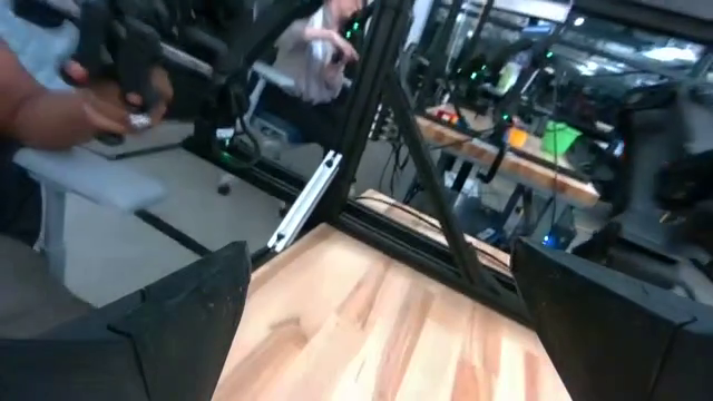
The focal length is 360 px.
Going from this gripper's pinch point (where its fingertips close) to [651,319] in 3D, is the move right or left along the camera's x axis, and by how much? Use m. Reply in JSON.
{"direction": "right", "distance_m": 0.041}

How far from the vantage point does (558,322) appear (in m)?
0.086

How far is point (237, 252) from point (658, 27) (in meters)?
4.623

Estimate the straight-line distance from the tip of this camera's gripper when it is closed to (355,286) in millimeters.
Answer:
329

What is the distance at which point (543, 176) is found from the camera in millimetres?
1386

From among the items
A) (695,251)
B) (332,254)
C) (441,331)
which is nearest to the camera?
(695,251)

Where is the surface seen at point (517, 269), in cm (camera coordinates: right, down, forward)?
(4.7, 2.0, 10.4)

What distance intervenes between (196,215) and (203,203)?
0.136 m

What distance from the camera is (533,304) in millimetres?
96

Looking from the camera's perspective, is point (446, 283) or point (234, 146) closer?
point (446, 283)

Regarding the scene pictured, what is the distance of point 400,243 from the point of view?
20.12 inches

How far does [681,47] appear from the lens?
334.1 centimetres

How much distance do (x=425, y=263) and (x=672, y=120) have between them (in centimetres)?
33.5

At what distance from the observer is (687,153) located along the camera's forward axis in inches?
13.71

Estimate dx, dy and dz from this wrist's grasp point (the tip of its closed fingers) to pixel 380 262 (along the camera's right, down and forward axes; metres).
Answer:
(0.025, 0.066, 0.379)

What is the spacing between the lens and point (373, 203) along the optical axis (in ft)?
2.063

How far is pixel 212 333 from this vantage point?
0.082m

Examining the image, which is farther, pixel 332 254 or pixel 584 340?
pixel 332 254

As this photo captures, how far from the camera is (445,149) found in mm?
1490

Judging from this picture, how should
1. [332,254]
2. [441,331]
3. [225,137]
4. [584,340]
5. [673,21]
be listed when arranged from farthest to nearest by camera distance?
[673,21] > [225,137] > [332,254] > [441,331] > [584,340]

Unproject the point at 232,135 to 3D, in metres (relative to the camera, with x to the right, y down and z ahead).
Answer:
(-0.200, -0.105, 0.597)

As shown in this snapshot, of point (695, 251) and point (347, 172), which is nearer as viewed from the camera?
point (695, 251)

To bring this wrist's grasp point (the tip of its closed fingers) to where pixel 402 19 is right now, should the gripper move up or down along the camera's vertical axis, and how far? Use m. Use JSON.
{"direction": "up", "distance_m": 0.226}

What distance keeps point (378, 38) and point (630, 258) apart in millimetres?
370

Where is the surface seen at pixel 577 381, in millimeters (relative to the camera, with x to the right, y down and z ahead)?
(51, 41, 81)

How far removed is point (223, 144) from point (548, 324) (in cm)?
58.8

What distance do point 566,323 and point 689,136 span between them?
0.417m
